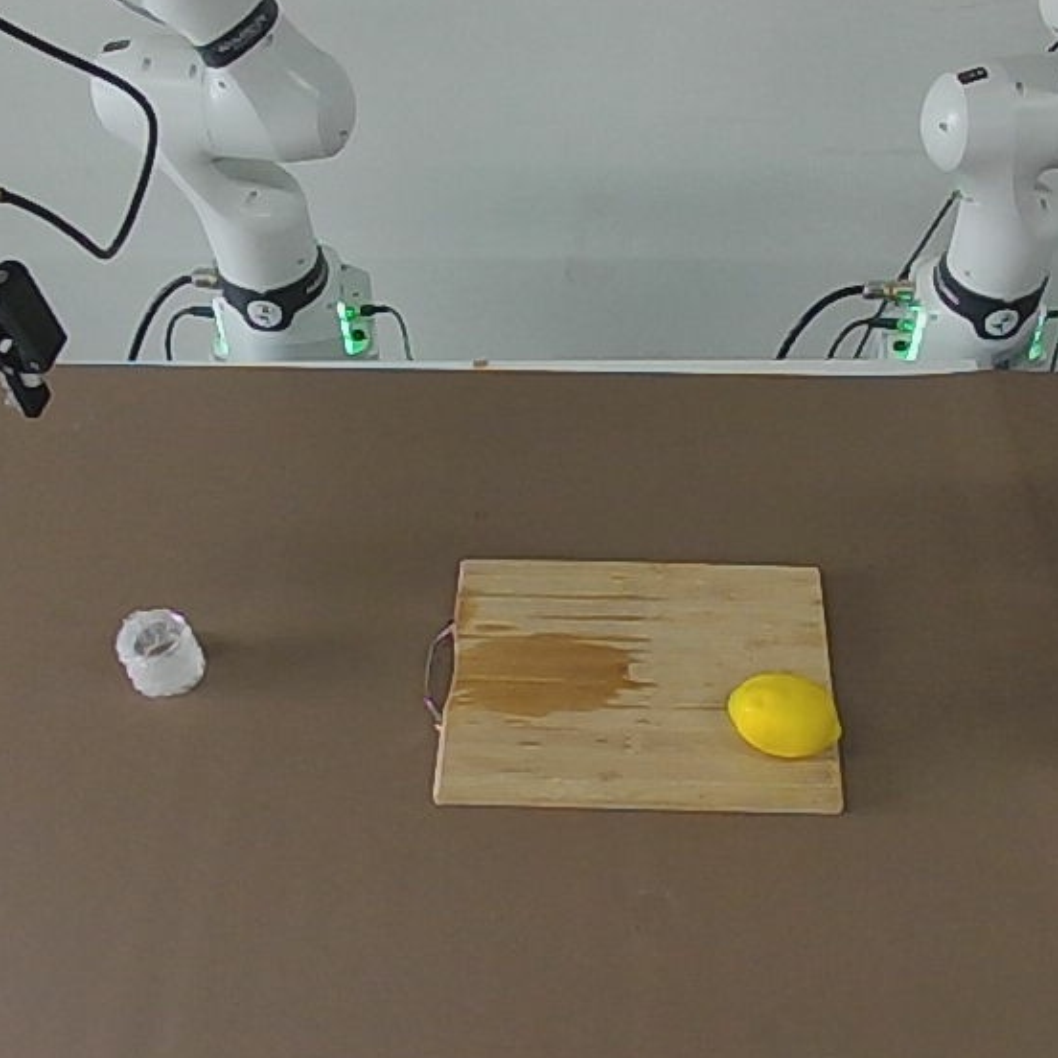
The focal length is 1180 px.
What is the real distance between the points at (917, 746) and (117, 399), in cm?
86.6
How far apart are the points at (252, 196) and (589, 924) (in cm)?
80.8
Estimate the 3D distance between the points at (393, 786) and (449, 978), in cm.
16.7
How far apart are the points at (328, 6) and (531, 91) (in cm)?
29.1
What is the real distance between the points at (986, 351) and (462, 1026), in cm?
93.0
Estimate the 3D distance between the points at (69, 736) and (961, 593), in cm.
79.2
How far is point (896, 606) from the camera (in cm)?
107.5
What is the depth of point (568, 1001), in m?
0.86
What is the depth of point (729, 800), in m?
0.94
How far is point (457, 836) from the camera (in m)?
0.94
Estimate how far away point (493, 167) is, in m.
1.77
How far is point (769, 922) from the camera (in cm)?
89.9
